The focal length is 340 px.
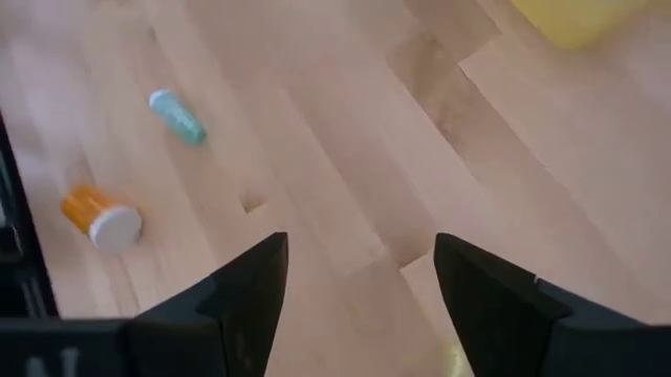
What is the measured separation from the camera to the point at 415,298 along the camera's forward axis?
0.276 m

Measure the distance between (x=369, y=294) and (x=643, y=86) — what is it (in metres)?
0.272

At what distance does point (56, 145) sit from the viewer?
401 mm

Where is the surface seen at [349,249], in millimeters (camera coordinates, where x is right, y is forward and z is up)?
(13, 296, -52)

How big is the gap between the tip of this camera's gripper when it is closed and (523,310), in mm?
51

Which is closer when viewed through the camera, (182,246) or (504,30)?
(504,30)

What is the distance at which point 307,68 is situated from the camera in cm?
33.7

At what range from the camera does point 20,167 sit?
408 millimetres

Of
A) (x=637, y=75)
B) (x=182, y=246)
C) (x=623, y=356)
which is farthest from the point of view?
(x=182, y=246)

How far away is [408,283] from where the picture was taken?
28.0cm

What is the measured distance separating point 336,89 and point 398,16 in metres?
0.092

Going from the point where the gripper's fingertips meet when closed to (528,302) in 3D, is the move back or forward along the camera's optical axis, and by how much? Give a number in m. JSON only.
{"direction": "back", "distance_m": 0.046}

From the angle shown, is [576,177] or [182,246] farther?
[182,246]

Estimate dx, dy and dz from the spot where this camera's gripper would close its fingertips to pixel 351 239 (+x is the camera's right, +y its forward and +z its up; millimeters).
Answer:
(5, 188, -25)

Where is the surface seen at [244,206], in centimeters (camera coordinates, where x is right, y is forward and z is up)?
(-8.6, 32.8, -1.6)

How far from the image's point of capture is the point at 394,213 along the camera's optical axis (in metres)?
0.292

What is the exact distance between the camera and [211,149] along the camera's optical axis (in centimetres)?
34.8

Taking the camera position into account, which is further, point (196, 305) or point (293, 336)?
point (293, 336)

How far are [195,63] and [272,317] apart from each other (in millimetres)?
361

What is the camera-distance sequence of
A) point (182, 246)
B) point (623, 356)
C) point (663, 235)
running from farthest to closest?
point (182, 246)
point (663, 235)
point (623, 356)

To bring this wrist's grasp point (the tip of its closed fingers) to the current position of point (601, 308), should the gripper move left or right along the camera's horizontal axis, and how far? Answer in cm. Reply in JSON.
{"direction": "right", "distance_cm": 3.7}

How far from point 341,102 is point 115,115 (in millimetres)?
265

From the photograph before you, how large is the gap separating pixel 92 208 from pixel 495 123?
0.379 metres

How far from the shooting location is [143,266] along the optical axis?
34.3 cm

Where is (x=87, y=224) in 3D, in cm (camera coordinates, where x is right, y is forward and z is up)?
(-23.4, 31.9, -3.3)

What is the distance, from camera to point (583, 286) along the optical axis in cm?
25.0

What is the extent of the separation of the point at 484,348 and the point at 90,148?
0.449m
